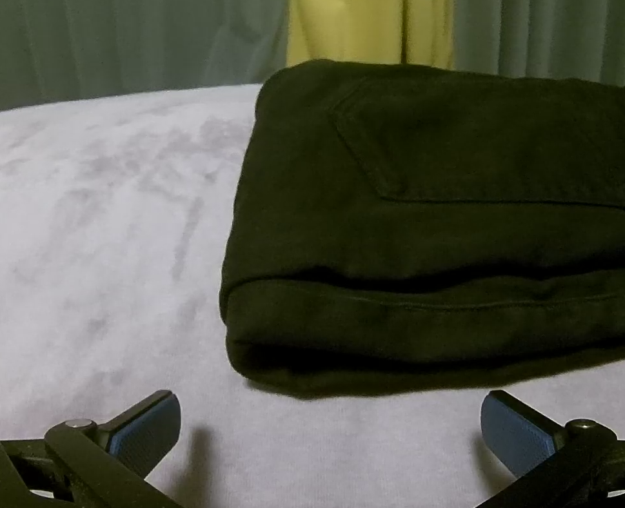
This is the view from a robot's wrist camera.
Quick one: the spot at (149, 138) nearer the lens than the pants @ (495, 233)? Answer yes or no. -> No
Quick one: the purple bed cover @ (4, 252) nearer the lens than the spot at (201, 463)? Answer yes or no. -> No
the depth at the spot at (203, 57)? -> 102.8 centimetres
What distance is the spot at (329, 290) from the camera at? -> 16.4 centimetres
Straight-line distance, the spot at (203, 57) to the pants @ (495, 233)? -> 101.1 centimetres
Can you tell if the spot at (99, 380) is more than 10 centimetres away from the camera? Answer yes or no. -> Yes
